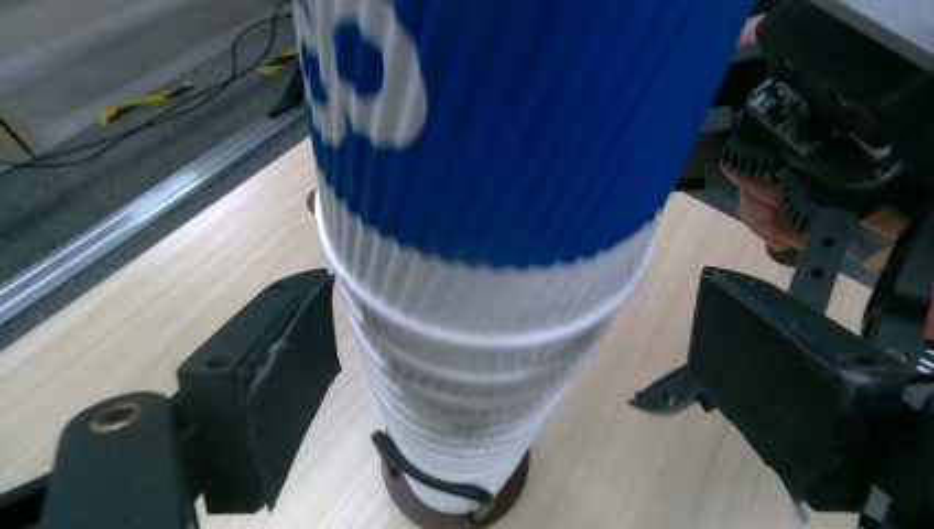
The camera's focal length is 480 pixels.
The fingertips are 27.6 cm off the table.
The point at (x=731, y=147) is 26.6 cm above the table.
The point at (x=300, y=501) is 0.0 cm above the table.
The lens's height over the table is 37.4 cm.
